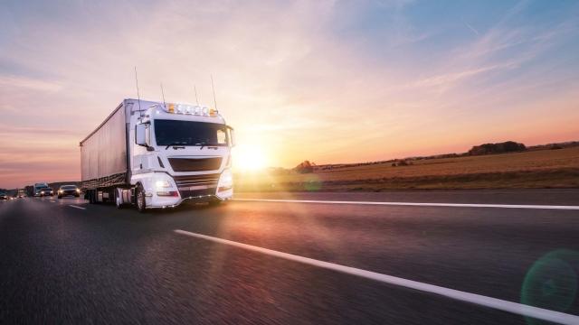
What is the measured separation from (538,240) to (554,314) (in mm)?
2464

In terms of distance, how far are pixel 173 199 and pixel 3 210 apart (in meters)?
16.1

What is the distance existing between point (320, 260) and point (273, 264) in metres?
0.51

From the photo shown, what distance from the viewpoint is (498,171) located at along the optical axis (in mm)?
17250

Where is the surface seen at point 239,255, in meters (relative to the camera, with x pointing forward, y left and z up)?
(4.41, 0.62, -1.15)

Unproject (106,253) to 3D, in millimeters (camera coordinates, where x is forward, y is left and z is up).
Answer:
(5082, 2618, -1299)

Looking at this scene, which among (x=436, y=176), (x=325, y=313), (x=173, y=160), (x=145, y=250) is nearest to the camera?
(x=325, y=313)

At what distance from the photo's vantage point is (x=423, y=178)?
65.1ft

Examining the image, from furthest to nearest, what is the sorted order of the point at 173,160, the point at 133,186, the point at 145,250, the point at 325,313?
the point at 133,186
the point at 173,160
the point at 145,250
the point at 325,313

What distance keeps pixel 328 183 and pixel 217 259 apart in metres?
22.7

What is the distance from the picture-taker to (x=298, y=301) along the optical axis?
268 centimetres

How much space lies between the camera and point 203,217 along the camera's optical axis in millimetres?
8859

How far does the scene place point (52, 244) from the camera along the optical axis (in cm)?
618

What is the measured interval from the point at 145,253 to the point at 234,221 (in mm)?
2797

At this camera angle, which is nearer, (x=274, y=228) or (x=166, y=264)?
(x=166, y=264)

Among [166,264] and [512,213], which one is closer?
[166,264]

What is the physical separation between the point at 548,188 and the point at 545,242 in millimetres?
8379

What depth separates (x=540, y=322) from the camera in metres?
2.04

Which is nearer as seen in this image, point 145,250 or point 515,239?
point 515,239

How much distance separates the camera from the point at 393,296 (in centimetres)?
263

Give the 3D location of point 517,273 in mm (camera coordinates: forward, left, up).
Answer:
(3033, -1941, -953)

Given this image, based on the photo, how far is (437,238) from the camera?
15.4ft

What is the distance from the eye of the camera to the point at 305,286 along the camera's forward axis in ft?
9.89
